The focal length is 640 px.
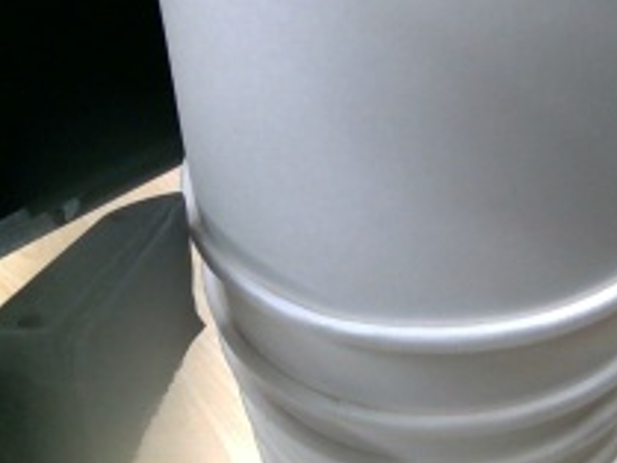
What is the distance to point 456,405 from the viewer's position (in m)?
0.077

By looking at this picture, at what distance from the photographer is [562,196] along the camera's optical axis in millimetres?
63

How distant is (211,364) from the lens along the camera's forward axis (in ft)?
1.383

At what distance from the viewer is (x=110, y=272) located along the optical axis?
0.076 m

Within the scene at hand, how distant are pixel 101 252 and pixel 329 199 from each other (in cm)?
3.1

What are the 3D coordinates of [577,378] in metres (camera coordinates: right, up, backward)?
(0.033, -0.018, -0.077)

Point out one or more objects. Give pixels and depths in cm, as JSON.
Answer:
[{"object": "stacked rims", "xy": [441, 378], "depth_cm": 7.5}]

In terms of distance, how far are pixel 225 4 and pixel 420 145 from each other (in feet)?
0.075

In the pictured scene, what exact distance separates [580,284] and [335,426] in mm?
36

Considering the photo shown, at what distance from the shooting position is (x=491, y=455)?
3.28 inches

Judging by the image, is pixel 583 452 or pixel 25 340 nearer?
pixel 25 340

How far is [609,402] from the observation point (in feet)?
0.273

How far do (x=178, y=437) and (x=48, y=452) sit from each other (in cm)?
33.1

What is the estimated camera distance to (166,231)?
86mm

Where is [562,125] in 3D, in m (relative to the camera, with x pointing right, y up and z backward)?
(0.024, 0.010, -0.058)

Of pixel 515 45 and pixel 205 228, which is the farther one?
pixel 205 228

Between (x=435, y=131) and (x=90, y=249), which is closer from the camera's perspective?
(x=435, y=131)

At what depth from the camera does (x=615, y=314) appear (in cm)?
7.3
